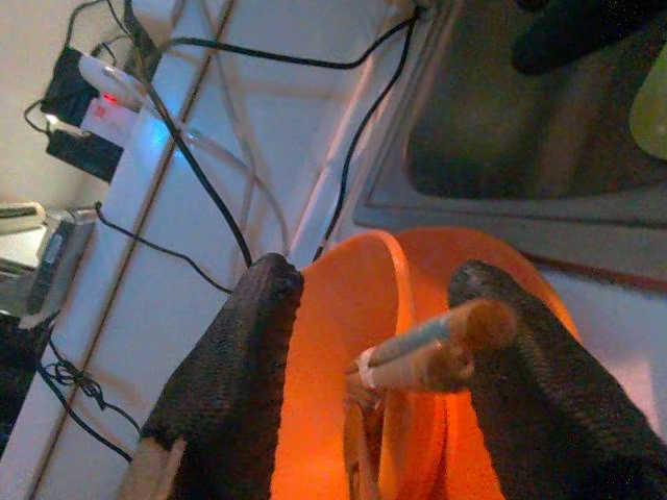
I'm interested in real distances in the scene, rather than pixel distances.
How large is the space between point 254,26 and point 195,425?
18.41 inches

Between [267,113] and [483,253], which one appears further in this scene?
[267,113]

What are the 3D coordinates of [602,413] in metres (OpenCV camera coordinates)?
(0.037, 0.022, 0.059)

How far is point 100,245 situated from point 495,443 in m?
0.437

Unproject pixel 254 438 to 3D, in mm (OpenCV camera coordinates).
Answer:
(-13, 29, 66)

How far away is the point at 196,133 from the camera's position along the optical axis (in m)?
0.434

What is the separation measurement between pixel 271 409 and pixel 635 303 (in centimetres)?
13.1

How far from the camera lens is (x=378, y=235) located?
0.651 feet

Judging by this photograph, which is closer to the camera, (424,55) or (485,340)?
(485,340)

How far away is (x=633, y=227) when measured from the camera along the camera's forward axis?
144 millimetres

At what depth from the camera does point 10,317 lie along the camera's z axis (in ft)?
1.488

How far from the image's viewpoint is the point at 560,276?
6.56 inches

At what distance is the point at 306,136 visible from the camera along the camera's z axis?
1.559ft

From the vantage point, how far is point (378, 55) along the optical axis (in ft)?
1.542

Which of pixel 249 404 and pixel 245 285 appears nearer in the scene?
pixel 249 404

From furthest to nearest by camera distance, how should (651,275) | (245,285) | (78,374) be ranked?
1. (78,374)
2. (651,275)
3. (245,285)

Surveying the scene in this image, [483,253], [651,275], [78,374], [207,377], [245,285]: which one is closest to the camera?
[207,377]

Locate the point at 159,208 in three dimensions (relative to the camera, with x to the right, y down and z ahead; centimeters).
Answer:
(-19.1, -5.1, 44.4)

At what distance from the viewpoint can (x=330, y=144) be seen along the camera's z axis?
19.02 inches

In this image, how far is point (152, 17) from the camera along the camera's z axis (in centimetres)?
38.3

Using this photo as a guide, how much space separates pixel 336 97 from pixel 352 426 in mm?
380

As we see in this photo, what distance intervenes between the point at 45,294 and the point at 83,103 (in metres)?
0.210

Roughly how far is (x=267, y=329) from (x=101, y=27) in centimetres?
50.8
